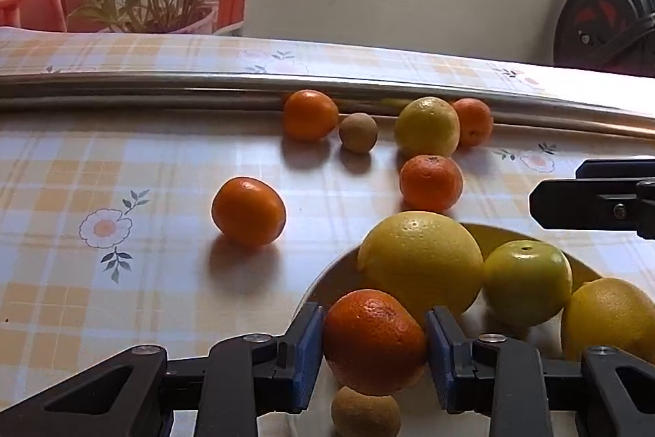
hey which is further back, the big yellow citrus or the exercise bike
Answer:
exercise bike
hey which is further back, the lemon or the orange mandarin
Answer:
lemon
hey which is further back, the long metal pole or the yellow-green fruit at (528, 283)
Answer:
long metal pole
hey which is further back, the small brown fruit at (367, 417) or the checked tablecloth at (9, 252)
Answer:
checked tablecloth
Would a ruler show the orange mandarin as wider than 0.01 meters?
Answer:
yep
